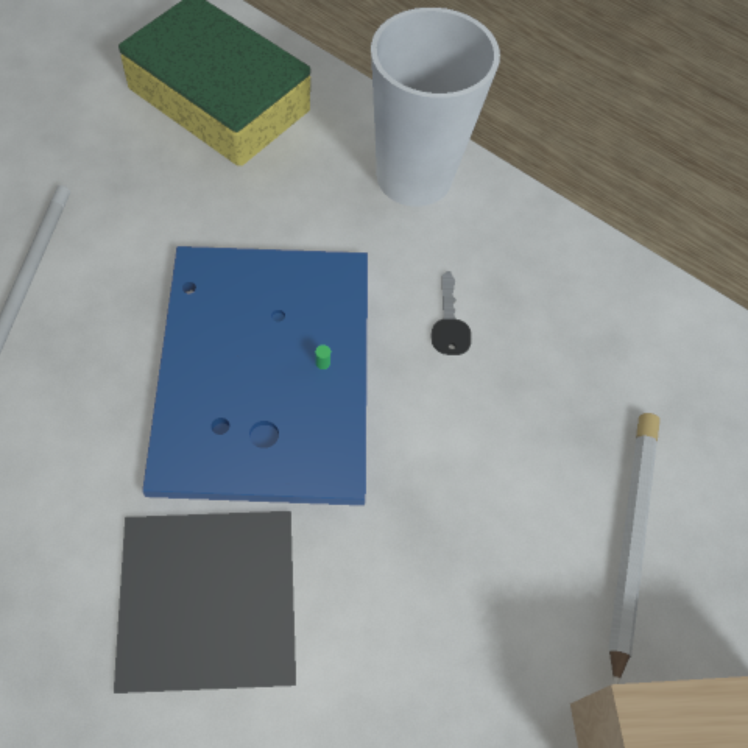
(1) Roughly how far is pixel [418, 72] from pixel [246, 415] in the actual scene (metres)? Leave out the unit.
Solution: 0.227
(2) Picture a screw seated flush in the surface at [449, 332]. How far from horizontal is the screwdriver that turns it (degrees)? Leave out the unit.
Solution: 90
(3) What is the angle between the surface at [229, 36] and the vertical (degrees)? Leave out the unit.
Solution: 90
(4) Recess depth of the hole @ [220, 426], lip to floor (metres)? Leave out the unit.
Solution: 0.007
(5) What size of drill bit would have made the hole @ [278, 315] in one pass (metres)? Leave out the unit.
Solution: 0.008
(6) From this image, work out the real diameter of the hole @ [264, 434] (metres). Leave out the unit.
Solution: 0.016
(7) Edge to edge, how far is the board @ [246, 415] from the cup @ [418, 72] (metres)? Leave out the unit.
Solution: 0.048
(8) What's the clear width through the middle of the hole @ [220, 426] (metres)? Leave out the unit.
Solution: 0.010
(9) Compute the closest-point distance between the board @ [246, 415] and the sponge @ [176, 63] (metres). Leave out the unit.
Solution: 0.069
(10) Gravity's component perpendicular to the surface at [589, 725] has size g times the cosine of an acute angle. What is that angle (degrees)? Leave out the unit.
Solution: 90
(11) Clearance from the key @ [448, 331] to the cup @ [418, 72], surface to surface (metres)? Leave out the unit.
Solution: 0.051
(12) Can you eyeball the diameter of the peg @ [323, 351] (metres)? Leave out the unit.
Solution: 0.008
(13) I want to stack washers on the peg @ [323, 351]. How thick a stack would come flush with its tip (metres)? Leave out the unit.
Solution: 0.013
